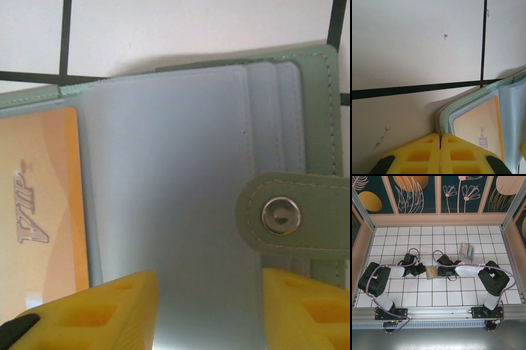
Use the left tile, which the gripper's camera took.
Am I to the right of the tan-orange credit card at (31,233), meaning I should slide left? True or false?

true

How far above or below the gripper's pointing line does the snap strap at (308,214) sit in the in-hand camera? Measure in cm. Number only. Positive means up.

3.1

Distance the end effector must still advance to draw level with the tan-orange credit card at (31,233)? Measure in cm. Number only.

2.4

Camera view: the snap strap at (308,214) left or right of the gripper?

right

